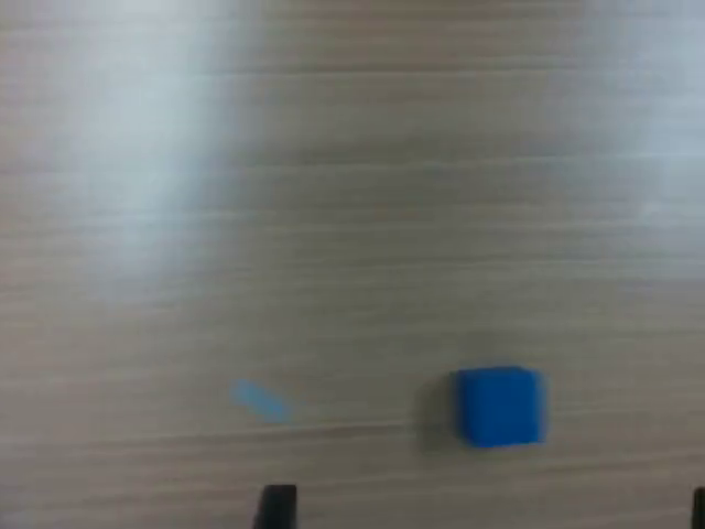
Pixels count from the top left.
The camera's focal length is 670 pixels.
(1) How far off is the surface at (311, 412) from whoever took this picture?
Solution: about 267 millimeters
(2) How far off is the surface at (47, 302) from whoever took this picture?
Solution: about 262 millimeters
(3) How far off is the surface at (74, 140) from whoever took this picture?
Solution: about 265 millimeters
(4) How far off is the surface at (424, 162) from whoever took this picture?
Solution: about 273 millimeters
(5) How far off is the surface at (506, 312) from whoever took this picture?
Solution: about 273 millimeters
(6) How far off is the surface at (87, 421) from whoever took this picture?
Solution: about 261 millimeters
